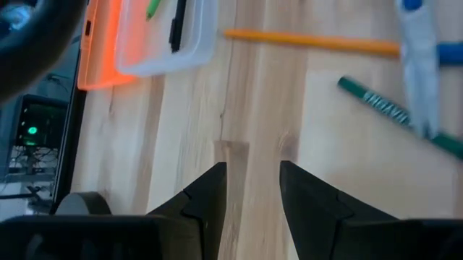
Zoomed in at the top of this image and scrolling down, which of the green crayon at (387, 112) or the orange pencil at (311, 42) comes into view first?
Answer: the orange pencil
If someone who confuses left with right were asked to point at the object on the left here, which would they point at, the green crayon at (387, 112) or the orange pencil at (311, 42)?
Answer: the green crayon
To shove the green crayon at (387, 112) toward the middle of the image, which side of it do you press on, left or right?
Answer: right
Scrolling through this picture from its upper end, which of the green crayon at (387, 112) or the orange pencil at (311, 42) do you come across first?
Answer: the orange pencil
